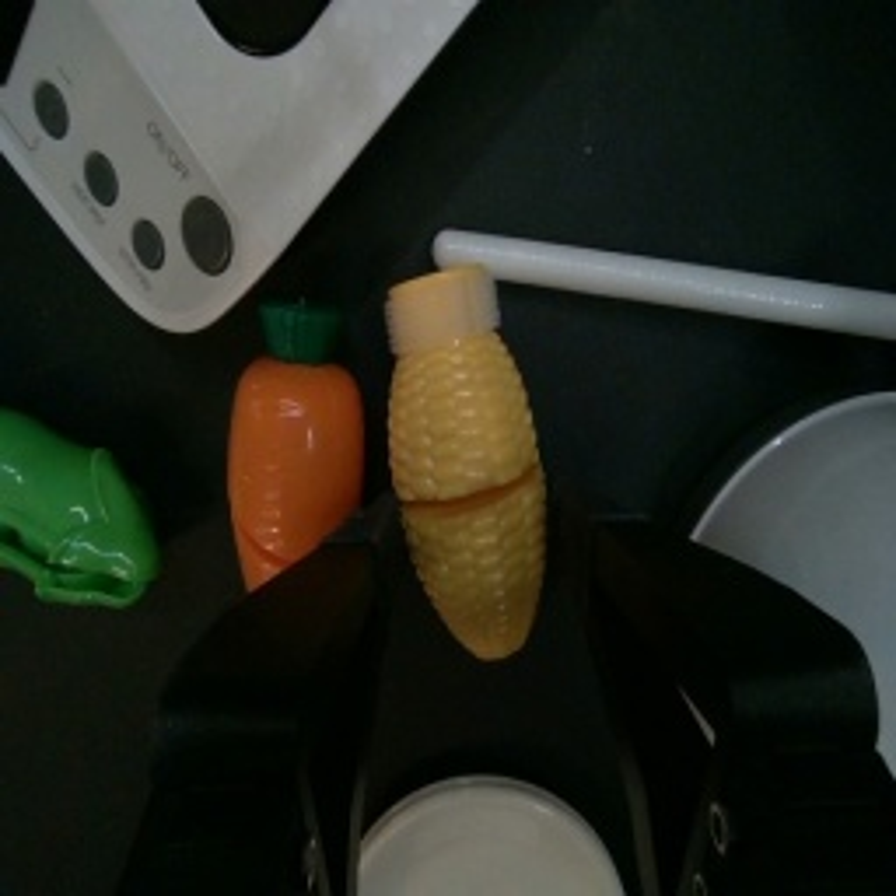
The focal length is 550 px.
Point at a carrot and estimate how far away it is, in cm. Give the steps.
Position in the image: (295, 474)
Opposite edges: (229, 448), (362, 448)
Span in pixels = 362 − 229 = 133 px
Physical span ≈ 3.3 cm
Depth = focal length × physical span / span in pixels = 550 × 3.3 / 133 = 13.6 cm
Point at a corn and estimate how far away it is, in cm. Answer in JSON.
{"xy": [467, 456], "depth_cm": 13.0}
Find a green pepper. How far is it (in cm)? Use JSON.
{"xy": [71, 516], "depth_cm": 15.4}
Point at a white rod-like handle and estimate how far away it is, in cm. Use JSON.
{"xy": [684, 281], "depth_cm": 14.4}
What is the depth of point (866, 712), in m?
0.070
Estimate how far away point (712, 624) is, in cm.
7.9
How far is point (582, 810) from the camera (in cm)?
18.8
